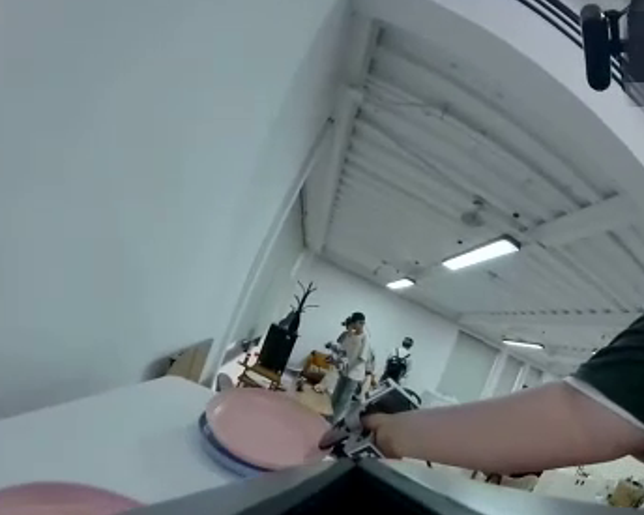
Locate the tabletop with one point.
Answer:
[47, 452]

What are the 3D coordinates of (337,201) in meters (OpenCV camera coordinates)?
(0.210, -0.779, 3.963)

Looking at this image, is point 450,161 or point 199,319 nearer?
point 199,319

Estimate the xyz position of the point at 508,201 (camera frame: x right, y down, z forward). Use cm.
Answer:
(160.8, -56.5, 222.2)

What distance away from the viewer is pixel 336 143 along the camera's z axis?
2.415 meters

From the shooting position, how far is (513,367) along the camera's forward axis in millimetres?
4078

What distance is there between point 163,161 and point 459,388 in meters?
4.869

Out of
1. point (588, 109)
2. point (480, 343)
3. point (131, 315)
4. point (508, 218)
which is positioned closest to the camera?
point (131, 315)

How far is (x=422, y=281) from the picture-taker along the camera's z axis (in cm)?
467.2

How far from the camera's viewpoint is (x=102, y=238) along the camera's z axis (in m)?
0.543

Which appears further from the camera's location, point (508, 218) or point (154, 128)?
point (508, 218)

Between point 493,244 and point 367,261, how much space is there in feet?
9.041

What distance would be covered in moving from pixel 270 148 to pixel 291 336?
272.4 centimetres

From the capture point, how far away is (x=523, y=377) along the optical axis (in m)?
4.004

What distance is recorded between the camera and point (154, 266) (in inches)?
30.92

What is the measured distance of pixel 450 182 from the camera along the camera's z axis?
2.450m

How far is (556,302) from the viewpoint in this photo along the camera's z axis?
319.2cm

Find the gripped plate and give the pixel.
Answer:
(266, 426)

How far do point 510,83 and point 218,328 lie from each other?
2.216m
